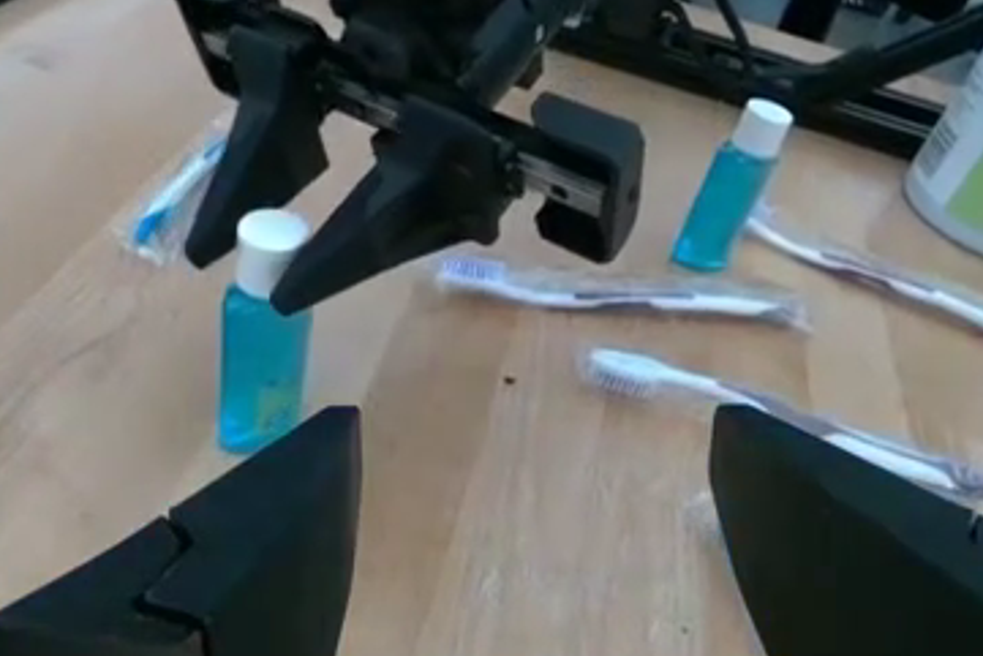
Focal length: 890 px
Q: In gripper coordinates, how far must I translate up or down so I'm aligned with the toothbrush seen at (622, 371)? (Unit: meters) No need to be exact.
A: down by 0.11 m
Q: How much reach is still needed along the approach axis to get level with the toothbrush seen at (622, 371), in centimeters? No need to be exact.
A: about 24 cm
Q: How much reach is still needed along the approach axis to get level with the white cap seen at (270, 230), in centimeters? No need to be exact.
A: about 16 cm
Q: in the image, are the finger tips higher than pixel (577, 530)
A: yes
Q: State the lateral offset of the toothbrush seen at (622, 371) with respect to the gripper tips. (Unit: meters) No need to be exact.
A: right by 0.06 m
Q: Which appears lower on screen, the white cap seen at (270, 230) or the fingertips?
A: the fingertips
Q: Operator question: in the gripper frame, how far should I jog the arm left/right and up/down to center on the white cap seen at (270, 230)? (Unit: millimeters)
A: left by 65 mm, then down by 21 mm
